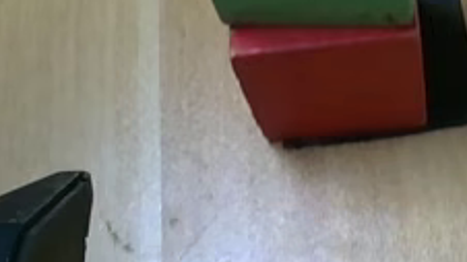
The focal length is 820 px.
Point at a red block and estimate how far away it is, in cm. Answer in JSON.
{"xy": [315, 81], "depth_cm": 17.8}
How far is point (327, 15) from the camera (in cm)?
16.2
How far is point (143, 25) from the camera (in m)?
0.232
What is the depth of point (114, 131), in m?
0.218
